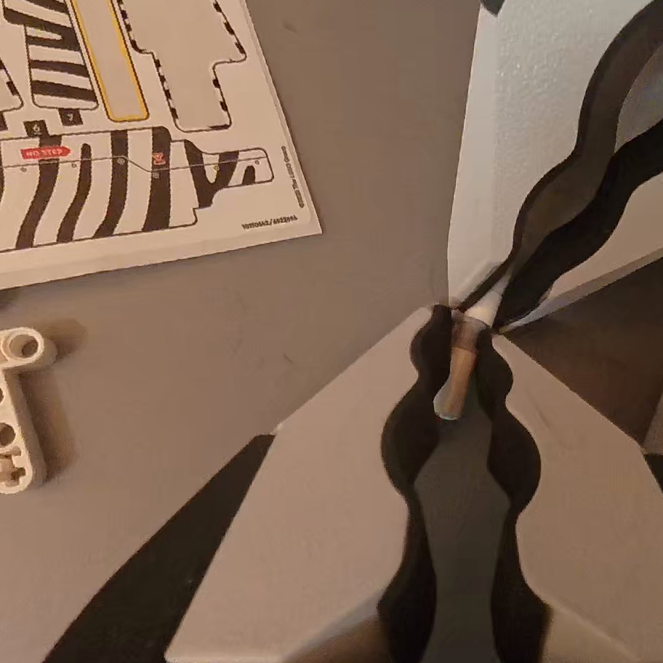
Depth of the grey tabletop at pixel (x=307, y=74) from the viewer?
a: 9.4 cm
b: 16.4 cm
-> b: 16.4 cm
Is the separation between point (x=264, y=323) and the camera under 7 cm?
a: No
b: Yes
-> a: No
Quick one: depth of point (x=78, y=544)?
a: 13.5 cm
b: 24.9 cm
-> a: 13.5 cm
